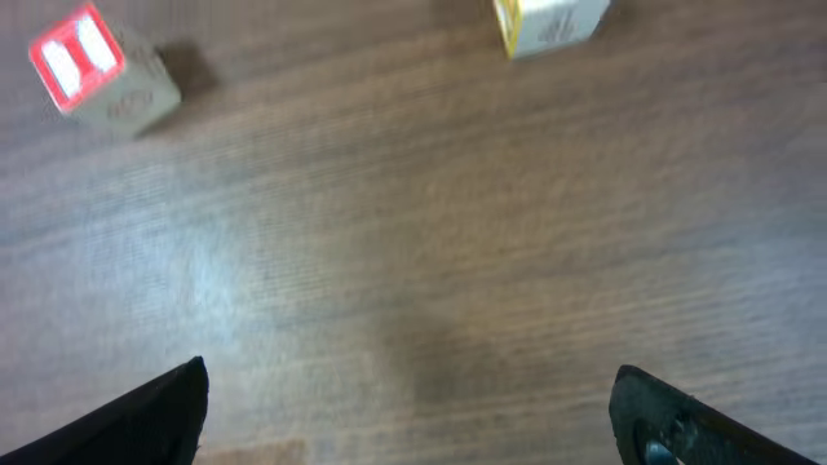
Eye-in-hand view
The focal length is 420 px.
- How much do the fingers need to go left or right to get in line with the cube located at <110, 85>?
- 106 millimetres left.
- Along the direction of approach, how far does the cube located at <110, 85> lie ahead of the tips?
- 82 millimetres.
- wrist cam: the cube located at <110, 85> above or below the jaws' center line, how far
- 57 millimetres up.
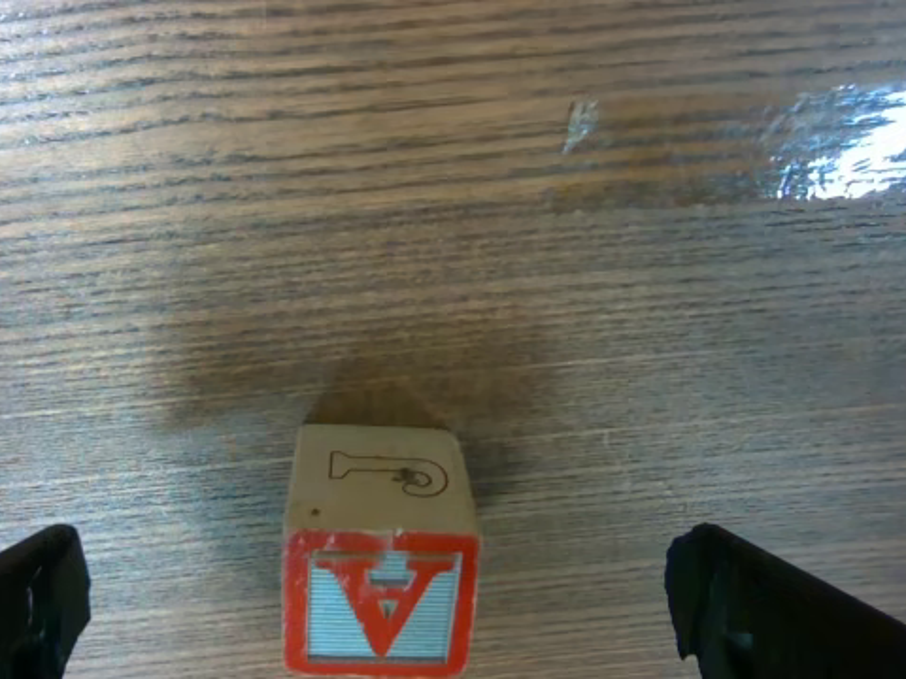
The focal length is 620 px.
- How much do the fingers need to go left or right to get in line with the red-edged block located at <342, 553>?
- 6 millimetres left.
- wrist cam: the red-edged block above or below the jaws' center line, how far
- 5 millimetres up.
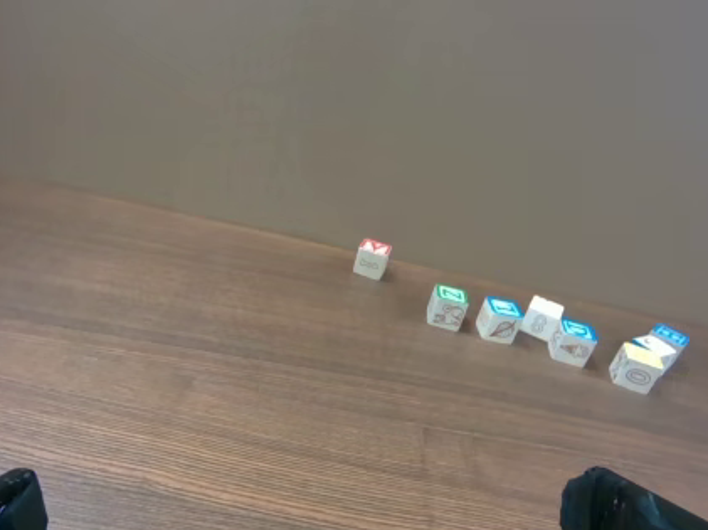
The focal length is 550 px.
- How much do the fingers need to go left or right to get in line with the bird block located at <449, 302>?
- 123 millimetres right.
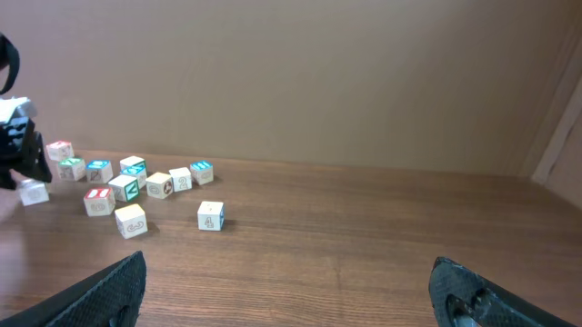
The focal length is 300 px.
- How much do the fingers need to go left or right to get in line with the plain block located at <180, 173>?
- 184 millimetres left.
